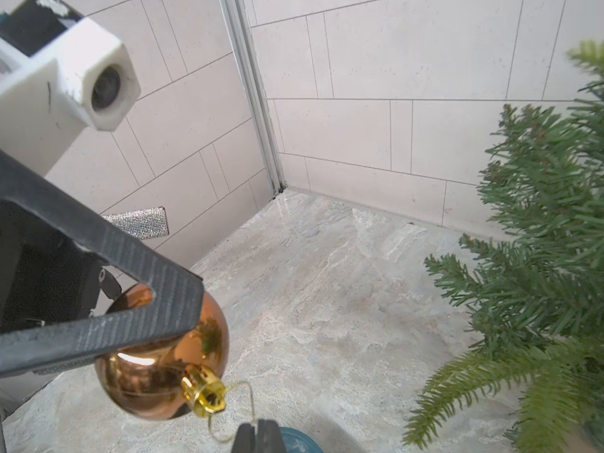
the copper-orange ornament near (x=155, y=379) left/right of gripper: left
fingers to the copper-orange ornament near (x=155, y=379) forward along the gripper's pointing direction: 0.6 in
